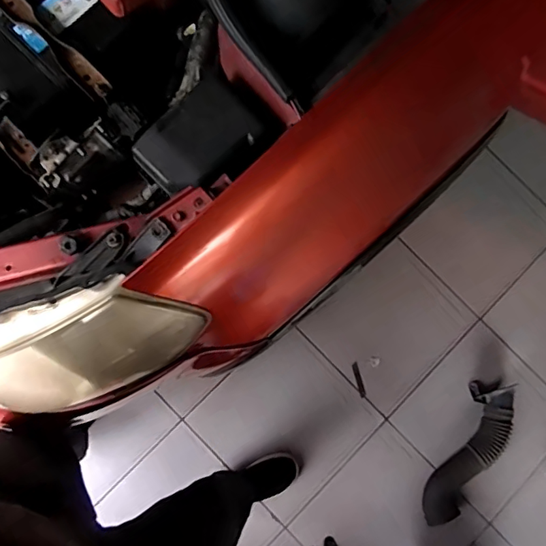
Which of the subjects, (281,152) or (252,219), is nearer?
(281,152)

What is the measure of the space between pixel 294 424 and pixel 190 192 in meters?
0.965

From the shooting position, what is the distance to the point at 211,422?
1.352 meters

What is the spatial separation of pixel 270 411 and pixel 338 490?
0.945ft

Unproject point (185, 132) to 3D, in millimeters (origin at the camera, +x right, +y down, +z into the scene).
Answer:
(-109, -175, 617)

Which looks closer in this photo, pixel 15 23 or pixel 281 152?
pixel 281 152

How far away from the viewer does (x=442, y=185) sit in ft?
2.369

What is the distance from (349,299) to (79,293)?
89.4 cm

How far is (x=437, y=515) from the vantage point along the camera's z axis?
130.8cm

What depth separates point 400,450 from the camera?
1363 millimetres

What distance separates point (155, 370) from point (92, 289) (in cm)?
18.2

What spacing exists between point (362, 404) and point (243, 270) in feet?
2.729

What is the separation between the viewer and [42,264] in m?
0.609

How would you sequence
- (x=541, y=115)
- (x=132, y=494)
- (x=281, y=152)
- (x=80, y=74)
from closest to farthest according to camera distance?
(x=281, y=152) → (x=80, y=74) → (x=541, y=115) → (x=132, y=494)

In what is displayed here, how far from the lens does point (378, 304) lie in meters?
1.373

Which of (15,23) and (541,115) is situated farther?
(541,115)

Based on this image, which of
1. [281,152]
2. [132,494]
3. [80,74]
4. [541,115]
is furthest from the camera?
[132,494]

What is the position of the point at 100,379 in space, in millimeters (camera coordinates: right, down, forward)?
(-244, 150, 699)

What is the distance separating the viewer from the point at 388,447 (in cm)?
136.6

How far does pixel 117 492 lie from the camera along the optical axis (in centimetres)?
131.0

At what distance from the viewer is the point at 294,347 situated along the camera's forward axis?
1381 mm

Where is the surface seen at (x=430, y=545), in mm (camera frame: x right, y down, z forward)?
(417, 721, 1306)

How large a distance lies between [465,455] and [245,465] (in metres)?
0.598
